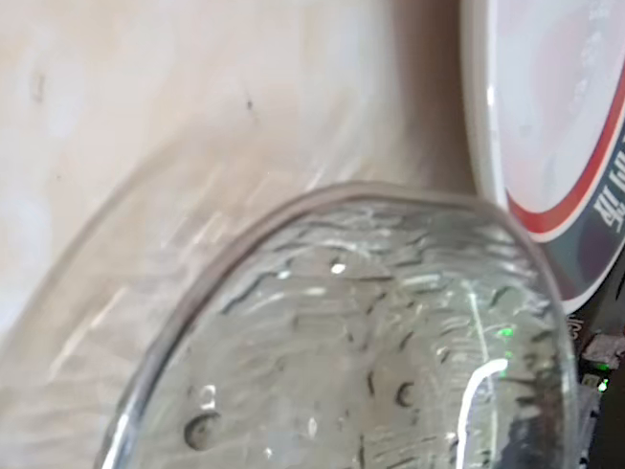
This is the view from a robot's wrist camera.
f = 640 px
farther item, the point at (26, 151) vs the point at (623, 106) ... the point at (623, 106)
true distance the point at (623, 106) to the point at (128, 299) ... 21.3 cm
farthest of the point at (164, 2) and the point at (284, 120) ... the point at (284, 120)
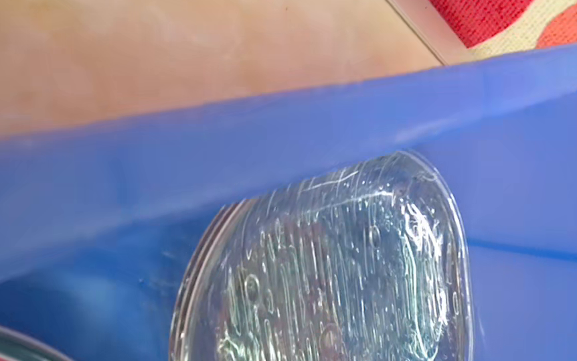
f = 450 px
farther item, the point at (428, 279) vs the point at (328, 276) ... the point at (428, 279)
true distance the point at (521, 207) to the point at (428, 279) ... 5.0 cm
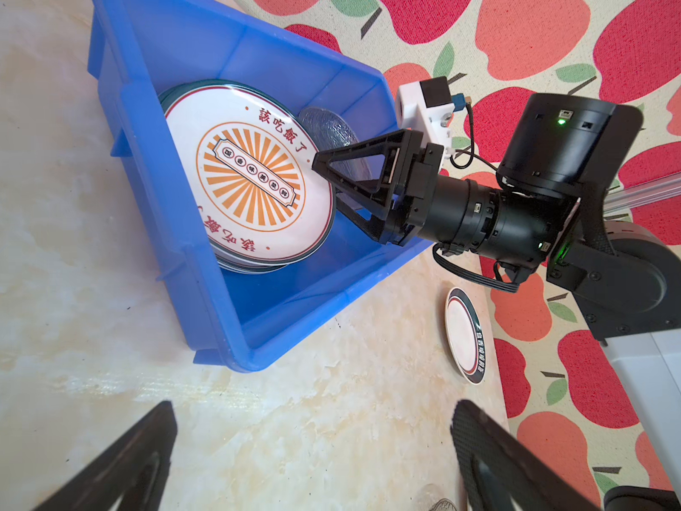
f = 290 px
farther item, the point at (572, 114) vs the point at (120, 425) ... the point at (572, 114)
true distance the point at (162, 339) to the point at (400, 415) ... 33.1 cm
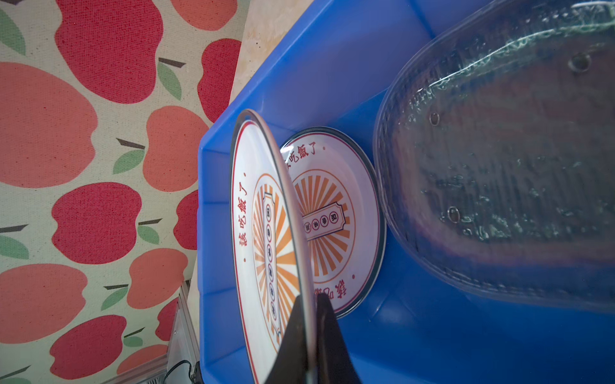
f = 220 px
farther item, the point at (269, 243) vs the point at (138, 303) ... the point at (138, 303)
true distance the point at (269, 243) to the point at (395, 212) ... 9.2 cm
